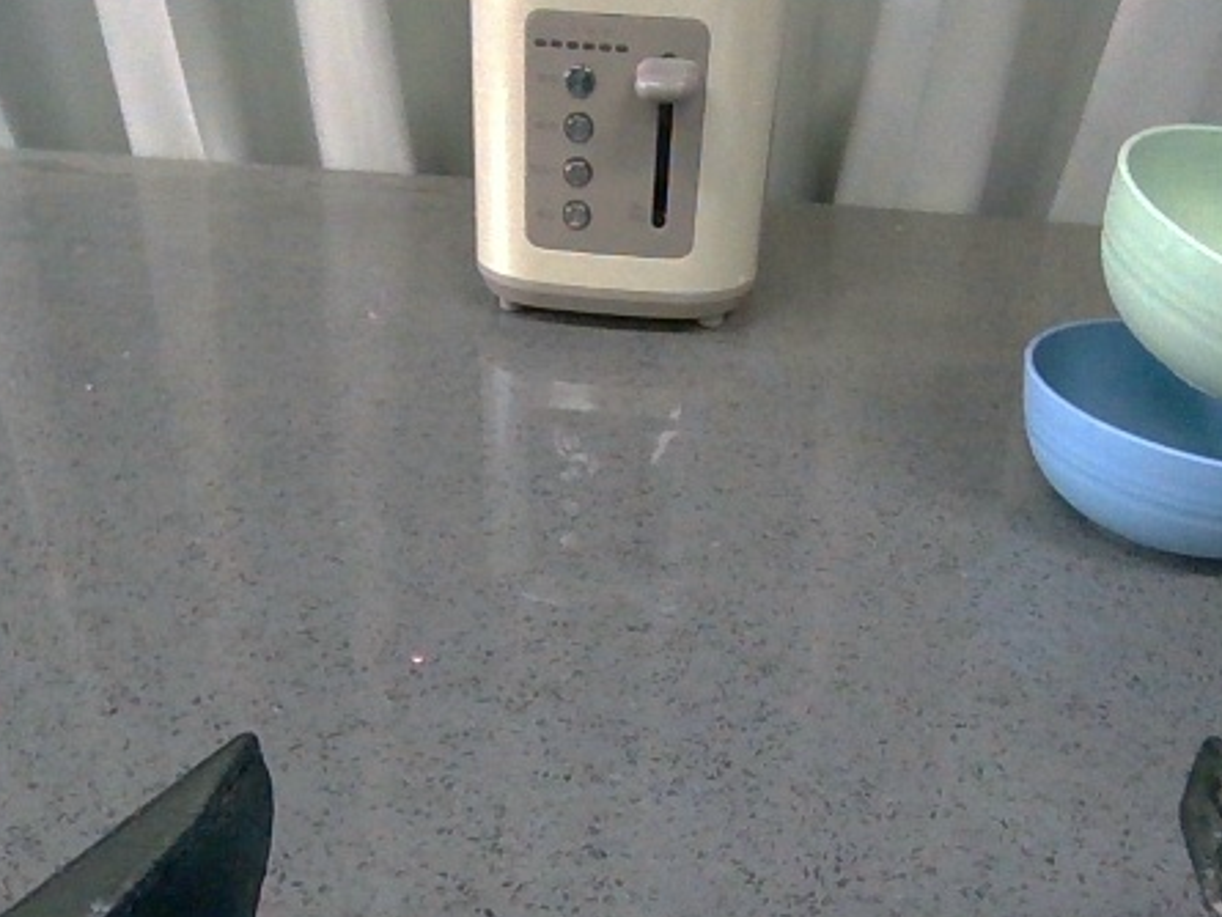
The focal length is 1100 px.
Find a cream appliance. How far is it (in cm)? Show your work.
Location: (630, 28)
Endpoints: (473, 101), (769, 124)
Size in pixels = √((769 - 473)² + (124 - 101)²) = 297 px
Real size ≈ 14.2 cm
Depth = focal length × real size / size in pixels = 1100 × 14.2 / 297 = 52.6 cm
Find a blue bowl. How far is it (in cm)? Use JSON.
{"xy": [1173, 468], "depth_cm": 35.8}
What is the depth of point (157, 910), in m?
0.078
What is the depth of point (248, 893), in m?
0.094
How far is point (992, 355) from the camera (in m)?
0.569
